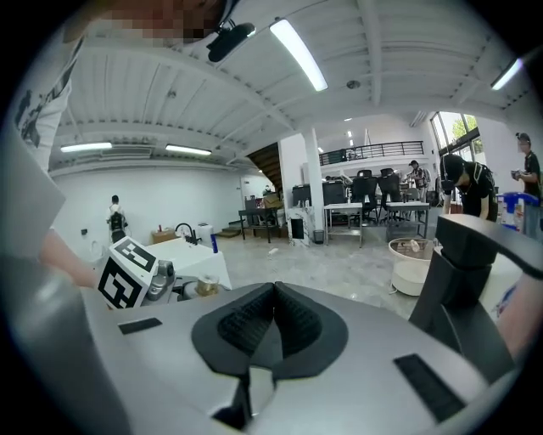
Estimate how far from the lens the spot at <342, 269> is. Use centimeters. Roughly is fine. 172
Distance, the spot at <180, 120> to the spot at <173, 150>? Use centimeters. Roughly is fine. 162
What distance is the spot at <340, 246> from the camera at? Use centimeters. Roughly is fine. 249
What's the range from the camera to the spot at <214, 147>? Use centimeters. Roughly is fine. 326
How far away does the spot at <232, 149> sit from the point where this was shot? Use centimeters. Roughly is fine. 376
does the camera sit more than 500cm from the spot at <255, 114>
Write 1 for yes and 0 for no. 0
